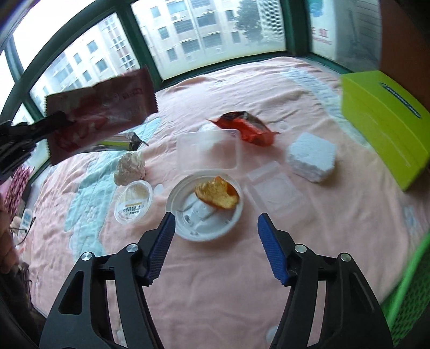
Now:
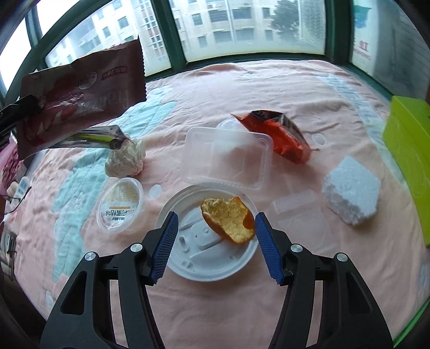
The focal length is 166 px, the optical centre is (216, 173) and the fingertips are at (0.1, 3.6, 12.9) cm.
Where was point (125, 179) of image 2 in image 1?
[134, 182]
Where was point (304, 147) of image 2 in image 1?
[265, 132]
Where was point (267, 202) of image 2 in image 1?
[244, 176]
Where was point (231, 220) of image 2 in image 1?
[220, 194]
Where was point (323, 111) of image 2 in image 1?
[285, 102]
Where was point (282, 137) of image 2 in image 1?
[247, 129]
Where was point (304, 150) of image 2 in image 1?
[264, 134]
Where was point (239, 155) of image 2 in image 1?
[218, 148]
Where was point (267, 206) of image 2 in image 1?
[244, 179]
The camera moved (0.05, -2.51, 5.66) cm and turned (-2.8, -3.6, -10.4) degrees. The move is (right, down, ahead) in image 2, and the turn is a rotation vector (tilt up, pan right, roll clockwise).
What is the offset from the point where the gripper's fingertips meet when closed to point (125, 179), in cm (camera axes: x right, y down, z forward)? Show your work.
Same point in image 1: (134, 182)
Lens distortion: large, but it has little effect on this depth
Corrected for the turn = (134, 182) rotated by (2.8, 3.6, 10.4) degrees = (147, 160)
Parallax in x = 147 - 125 = 22 px
Pixels from centre = 147 - 216 = -69 px
Depth = (focal length · move right - pixels from centre · move ahead) / parallax = (166 · 0.05 - (-69) · 5.66) / 22 = (8.3 - (-390.54)) / 22 = 398.84 / 22 = 18.1 cm
Right of the camera ≈ -11.1 cm
Down from the camera ≈ 0.7 cm
Offset = (right, down, depth) - fingertips = (-11.1, 0.7, 18.1) - (0.1, 3.6, 12.9) = (-11.2, -2.9, 5.2) cm
Is that point where the fingertips would close? no
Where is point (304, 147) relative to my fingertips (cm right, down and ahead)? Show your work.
Same point in image 1: (265, 132)
Lens distortion: too large to triangulate
Estimated depth ≈ 13.9 cm
Right of the camera ≈ 8.3 cm
Down from the camera ≈ -2.5 cm
Offset = (right, down, depth) - fingertips = (8.3, -2.5, 13.9) - (0.1, 3.6, 12.9) = (8.2, -6.1, 1.0) cm
Is that point where the fingertips would close? no
